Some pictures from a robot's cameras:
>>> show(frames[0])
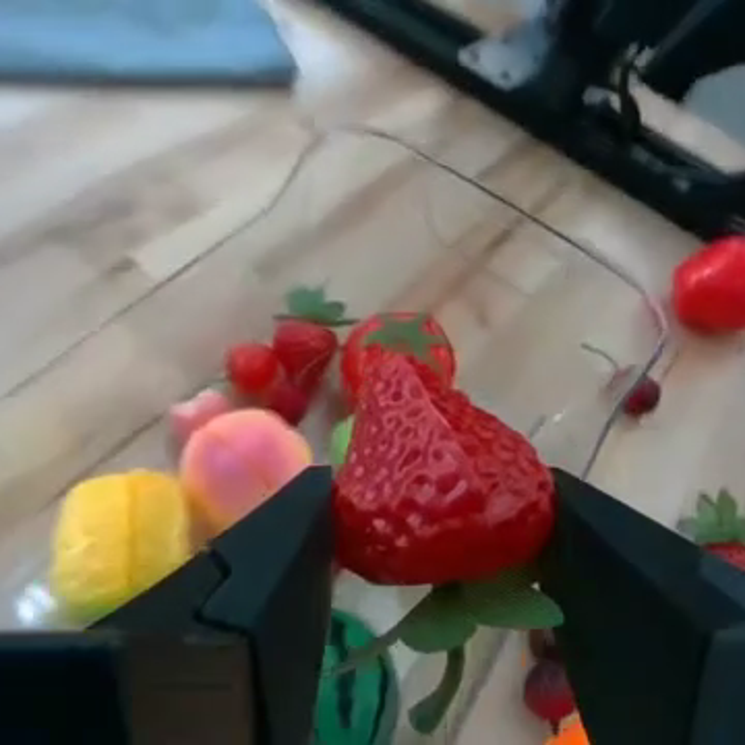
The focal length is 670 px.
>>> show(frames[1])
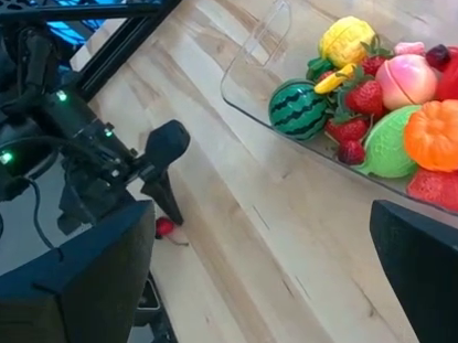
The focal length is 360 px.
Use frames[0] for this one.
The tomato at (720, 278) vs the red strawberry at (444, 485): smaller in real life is the red strawberry.
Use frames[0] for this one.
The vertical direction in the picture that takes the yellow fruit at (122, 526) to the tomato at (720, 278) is up.
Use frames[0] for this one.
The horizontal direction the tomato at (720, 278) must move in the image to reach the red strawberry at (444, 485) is left.
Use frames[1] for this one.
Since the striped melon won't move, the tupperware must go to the left in the image to meet it.
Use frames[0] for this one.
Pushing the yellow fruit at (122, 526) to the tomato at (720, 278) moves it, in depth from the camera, farther
